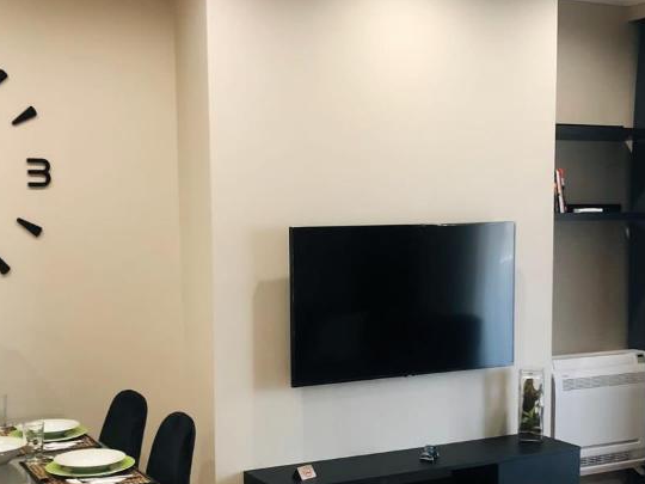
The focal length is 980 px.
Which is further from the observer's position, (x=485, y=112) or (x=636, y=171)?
(x=636, y=171)

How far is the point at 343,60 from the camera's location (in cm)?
418

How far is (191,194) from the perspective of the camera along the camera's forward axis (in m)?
4.10

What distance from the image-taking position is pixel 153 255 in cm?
417

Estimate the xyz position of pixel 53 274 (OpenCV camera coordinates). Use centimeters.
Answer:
(-110, 13, 398)

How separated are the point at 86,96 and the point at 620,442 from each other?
3.20 m

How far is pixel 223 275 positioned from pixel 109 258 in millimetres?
524

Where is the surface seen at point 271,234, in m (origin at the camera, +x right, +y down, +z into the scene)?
(-0.21, -0.03, 4.03)

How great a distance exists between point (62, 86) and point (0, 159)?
1.28 ft

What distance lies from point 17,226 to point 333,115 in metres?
1.37

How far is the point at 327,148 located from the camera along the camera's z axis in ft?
13.6

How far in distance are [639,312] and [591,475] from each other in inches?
36.4

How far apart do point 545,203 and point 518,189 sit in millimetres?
172

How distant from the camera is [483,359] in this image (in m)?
4.42

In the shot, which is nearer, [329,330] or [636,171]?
[329,330]

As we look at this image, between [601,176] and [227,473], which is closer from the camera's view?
[227,473]

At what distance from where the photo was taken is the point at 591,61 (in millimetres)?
5342

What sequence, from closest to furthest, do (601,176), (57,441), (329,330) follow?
1. (57,441)
2. (329,330)
3. (601,176)

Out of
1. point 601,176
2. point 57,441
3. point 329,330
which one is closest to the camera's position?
point 57,441

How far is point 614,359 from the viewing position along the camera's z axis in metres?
5.13

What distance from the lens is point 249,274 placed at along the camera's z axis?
3.99m

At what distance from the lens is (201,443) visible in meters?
4.02

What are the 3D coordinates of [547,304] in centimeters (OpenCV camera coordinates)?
(107, 30, 471)
